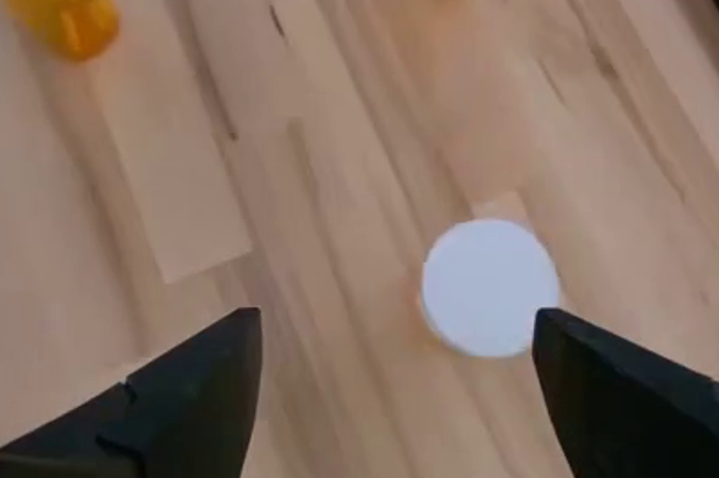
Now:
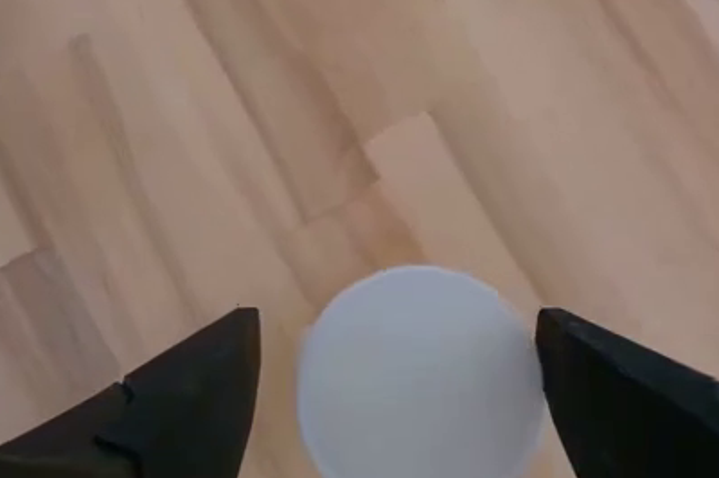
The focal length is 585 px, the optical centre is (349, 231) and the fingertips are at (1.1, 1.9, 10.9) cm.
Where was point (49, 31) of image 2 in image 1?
[274, 114]
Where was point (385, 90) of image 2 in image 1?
[486, 170]
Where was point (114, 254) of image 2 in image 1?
[301, 259]
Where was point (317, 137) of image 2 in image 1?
[439, 197]
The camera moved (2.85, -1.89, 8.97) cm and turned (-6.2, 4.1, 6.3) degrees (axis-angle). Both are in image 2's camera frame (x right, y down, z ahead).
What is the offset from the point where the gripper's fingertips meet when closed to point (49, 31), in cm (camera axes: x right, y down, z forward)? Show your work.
Same point in image 1: (274, 114)
Lens distortion: small
With the camera's turn undone = (274, 114) rotated by (6.2, -4.1, -6.3) degrees = (212, 56)
Shift in x = 212 - 49 = 163 px
Pixels from centre = 212 - 349 = -137 px
Depth = (focal length · move right - pixels from centre · move ahead) / shift = (585 · 2.85 - (-137) · 8.97) / 163 = (1667.25 - (-1228.89)) / 163 = 2896.14 / 163 = 17.8 cm
Right of the camera = (x - centre x) · depth / focal length = (49 - 349) · 17.8 / 585 = -9.1 cm
Down from the camera = (y - centre y) · depth / focal length = (31 - 231) · 17.8 / 585 = -6.1 cm
From the fingertips = (right, down, depth) - fingertips = (-9.1, -6.1, 17.8) - (1.1, 1.9, 10.9) = (-10.2, -8.0, 6.9) cm
Would closing now pinch that exact spot? no
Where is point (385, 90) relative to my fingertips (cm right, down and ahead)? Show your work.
Same point in image 1: (486, 170)
Lens distortion: small
With the camera's turn undone = (486, 170) rotated by (6.2, -4.1, -6.3) degrees = (434, 94)
Shift in x = 434 - 385 = 49 px
Pixels from centre = 434 - 349 = 85 px
Depth = (focal length · move right - pixels from centre · move ahead) / shift = (585 · 2.85 - 85 · 8.97) / 49 = (1667.25 - 762.45) / 49 = 904.8 / 49 = 18.5 cm
Right of the camera = (x - centre x) · depth / focal length = (385 - 349) · 18.5 / 585 = 1.1 cm
Down from the camera = (y - centre y) · depth / focal length = (90 - 231) · 18.5 / 585 = -4.5 cm
From the fingertips = (right, down, depth) - fingertips = (1.1, -4.5, 18.5) - (1.1, 1.9, 10.9) = (0.0, -6.4, 7.6) cm
Would closing now pinch that exact spot? no
